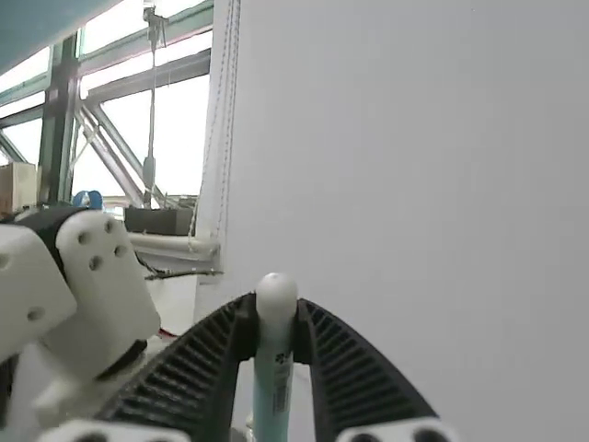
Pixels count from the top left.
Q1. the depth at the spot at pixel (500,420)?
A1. approximately 41.4 centimeters

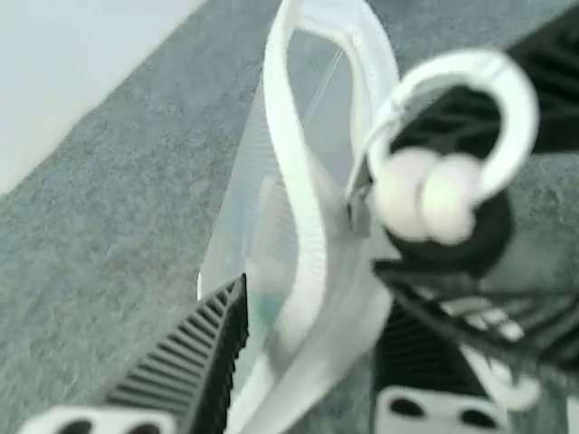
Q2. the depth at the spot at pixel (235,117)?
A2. approximately 38.9 centimeters

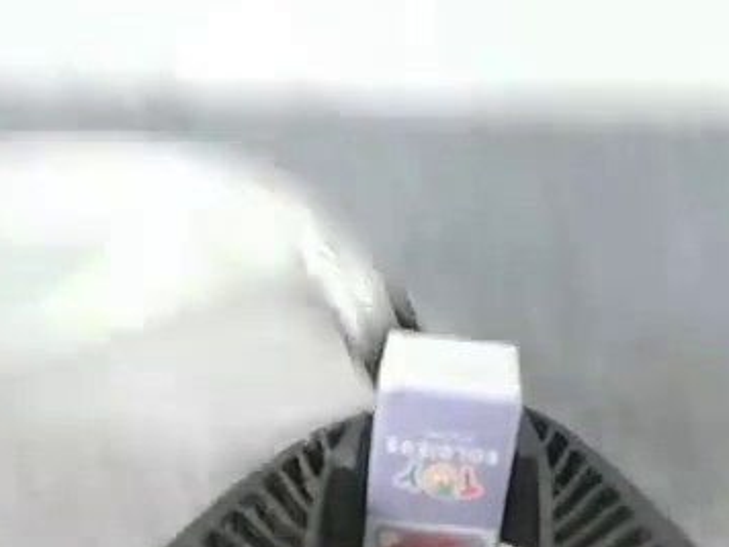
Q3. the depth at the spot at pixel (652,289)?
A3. approximately 39.8 centimeters

